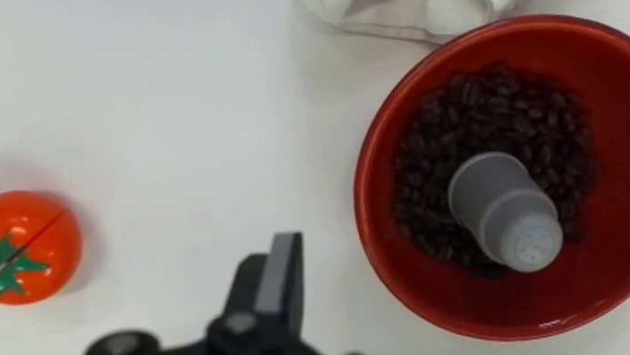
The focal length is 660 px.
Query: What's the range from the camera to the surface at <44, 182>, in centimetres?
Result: About 36.9 centimetres.
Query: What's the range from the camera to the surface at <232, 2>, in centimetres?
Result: About 33.7 centimetres.
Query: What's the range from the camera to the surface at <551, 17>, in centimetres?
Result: About 28.0 centimetres.
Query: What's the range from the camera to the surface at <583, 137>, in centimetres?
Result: About 34.8 centimetres.
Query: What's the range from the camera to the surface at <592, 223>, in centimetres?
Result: About 35.8 centimetres.
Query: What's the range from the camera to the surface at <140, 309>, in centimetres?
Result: About 39.5 centimetres.
